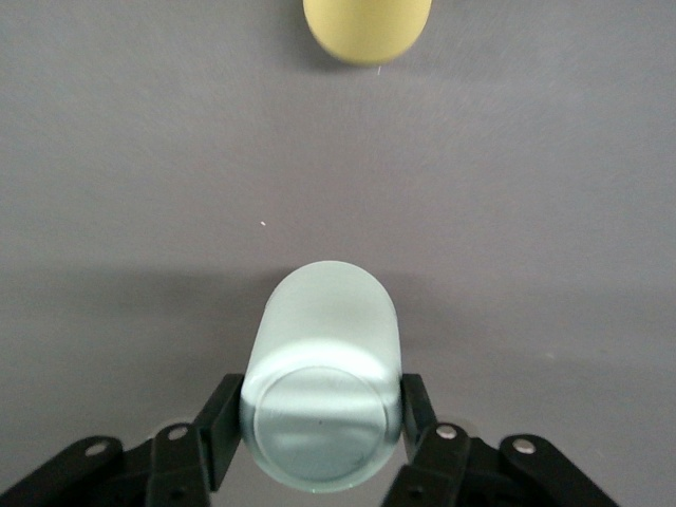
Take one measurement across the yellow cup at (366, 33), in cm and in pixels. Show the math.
Physical size ≈ 6.4 cm
Edge pixels: (312, 33), (420, 33)
Apparent size = 420 − 312 = 108 px
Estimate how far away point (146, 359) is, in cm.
28.4
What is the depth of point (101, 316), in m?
0.279
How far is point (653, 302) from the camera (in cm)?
27.8
